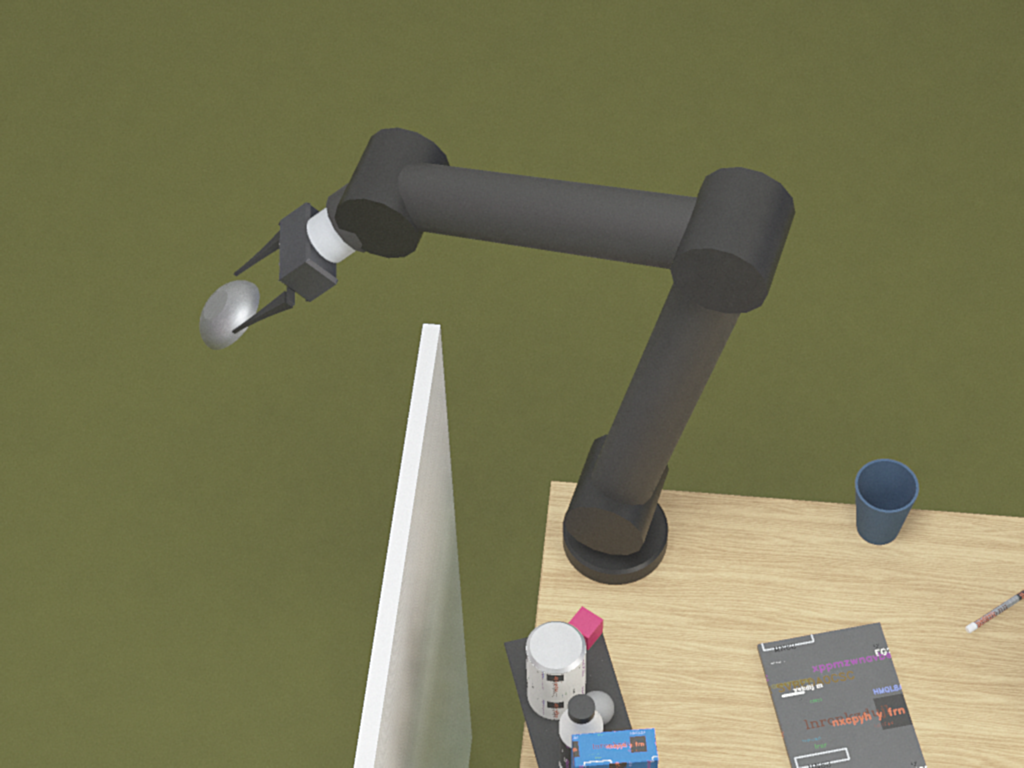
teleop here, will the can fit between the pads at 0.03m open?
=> nope
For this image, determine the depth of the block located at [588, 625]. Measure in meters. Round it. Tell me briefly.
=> 2.6m or so.
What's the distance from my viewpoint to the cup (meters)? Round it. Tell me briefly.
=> The depth is 2.9m.
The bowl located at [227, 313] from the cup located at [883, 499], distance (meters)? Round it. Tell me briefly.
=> That's roughly 0.9m.
